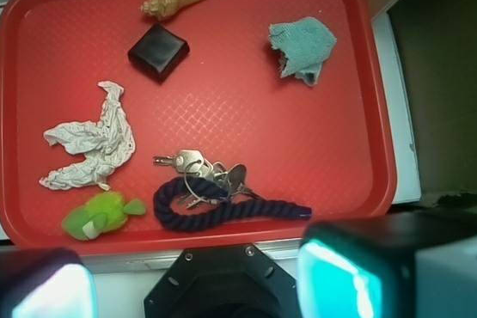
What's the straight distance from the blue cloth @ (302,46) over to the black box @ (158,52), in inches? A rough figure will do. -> 6 inches
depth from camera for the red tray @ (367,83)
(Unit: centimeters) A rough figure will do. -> 30 centimeters
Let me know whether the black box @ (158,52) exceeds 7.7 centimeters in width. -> no
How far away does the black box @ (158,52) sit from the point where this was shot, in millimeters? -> 280 millimeters
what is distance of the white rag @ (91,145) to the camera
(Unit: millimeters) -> 274 millimeters
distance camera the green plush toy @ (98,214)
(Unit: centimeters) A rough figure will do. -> 27 centimeters
